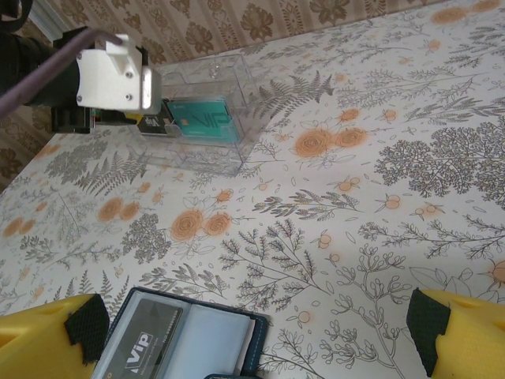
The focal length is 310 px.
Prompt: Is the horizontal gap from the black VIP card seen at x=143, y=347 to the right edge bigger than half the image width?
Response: Yes

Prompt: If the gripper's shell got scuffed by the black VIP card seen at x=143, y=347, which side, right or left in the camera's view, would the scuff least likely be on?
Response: Right

